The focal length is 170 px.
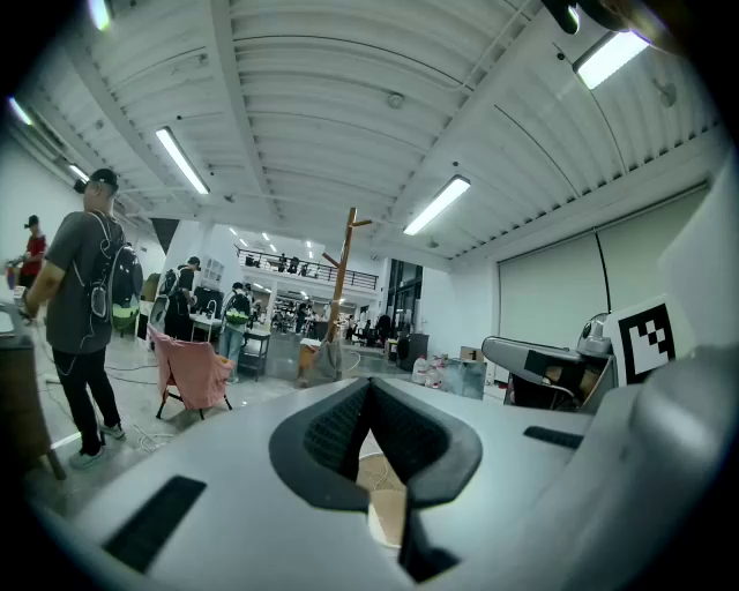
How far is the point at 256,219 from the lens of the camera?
311.2cm

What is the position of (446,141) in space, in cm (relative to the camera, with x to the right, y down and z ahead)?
(79.0, -156.1, 136.4)

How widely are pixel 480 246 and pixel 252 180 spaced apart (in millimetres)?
4220

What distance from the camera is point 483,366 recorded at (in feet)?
8.404

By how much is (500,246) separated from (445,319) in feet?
6.684

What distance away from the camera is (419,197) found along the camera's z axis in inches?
90.87

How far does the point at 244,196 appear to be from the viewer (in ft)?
8.158

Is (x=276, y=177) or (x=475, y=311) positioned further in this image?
(x=475, y=311)

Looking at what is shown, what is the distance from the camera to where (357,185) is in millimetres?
2240

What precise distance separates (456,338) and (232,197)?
16.167 feet

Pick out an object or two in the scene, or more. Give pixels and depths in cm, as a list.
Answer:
- coat stand (341, 283): 76.5 cm

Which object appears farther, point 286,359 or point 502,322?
point 286,359

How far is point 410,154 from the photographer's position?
162.2cm

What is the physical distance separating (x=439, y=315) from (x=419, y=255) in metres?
1.573

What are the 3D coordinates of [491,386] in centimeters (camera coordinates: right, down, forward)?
(234.4, 178.9, 271.5)

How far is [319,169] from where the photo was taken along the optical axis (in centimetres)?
197.4

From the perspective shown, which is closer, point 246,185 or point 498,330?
point 246,185

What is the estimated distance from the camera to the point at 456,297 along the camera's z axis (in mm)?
3766
